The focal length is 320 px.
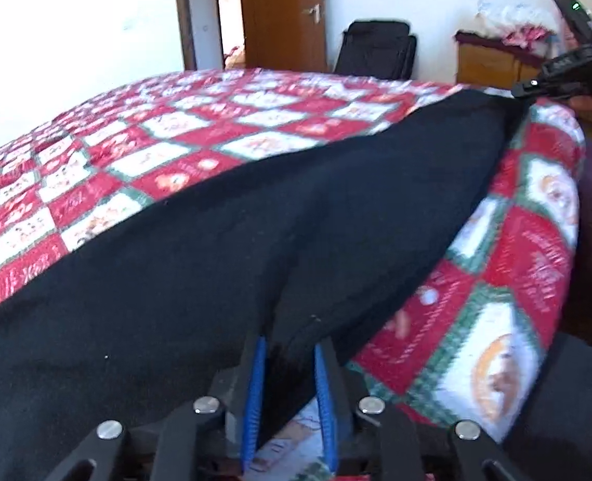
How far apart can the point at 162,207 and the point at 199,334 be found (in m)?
0.10

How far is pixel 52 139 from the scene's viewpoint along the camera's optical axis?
57.3cm

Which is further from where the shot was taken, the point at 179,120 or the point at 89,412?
the point at 179,120

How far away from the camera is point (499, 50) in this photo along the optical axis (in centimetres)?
107.5

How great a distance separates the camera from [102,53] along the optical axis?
1696 millimetres

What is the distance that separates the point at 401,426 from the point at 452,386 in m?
0.09

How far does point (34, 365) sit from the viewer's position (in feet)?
0.36

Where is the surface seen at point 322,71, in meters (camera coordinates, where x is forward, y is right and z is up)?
(2.389, 0.227, 1.413)

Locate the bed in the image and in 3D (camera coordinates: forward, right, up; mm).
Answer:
[150, 143], at (393, -198, 136)

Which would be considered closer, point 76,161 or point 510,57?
point 76,161

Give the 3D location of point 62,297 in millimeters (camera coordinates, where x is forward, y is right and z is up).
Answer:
(141, -131, -29)

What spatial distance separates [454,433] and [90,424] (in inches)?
5.25

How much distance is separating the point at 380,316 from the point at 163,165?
0.876 feet

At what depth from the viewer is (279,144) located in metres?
0.34

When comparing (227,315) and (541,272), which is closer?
(227,315)

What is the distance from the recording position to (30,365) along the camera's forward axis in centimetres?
10.9

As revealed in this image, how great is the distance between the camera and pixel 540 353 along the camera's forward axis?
0.14 metres

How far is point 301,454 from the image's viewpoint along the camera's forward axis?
0.11 metres
